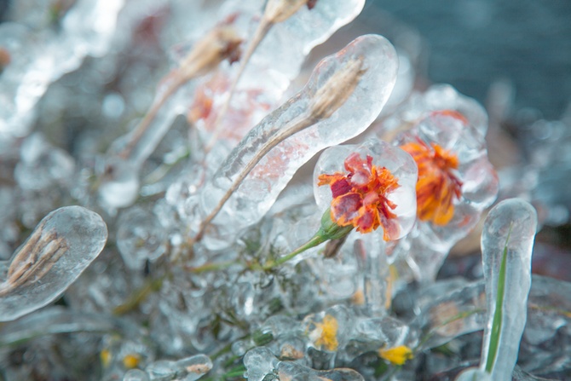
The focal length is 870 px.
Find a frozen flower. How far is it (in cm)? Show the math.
Location: (444, 187)
Opposite edges: (430, 279), (456, 112)
Apparent size = √((456 - 430)² + (279 - 112)²) = 169 px
Real size ≈ 7.7 cm
Distance from the camera = focal length · real size / apparent size = 870 · 7.7 / 169 = 39.6 cm
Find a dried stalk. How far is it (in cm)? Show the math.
Location: (301, 123)
Opposite edges: (193, 239), (362, 61)
Apparent size = √((362 - 193)² + (239 - 61)²) = 245 px
Real size ≈ 9.3 cm
Distance from the camera = focal length · real size / apparent size = 870 · 9.3 / 245 = 33.0 cm
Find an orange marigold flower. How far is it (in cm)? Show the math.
Location: (363, 196)
Opposite edges: (344, 162), (391, 238)
Apparent size = √((391 - 344)² + (238 - 162)²) = 89 px
Real size ≈ 3.4 cm
Distance from the camera = focal length · real size / apparent size = 870 · 3.4 / 89 = 33.2 cm
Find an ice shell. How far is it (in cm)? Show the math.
Location: (306, 139)
Opposite edges: (214, 219), (393, 49)
Apparent size = √((393 - 214)² + (219 - 49)²) = 247 px
Real size ≈ 9.8 cm
Distance from the camera = focal length · real size / apparent size = 870 · 9.8 / 247 = 34.5 cm
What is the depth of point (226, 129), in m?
0.412
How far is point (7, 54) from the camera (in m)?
0.474
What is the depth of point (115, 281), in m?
0.466
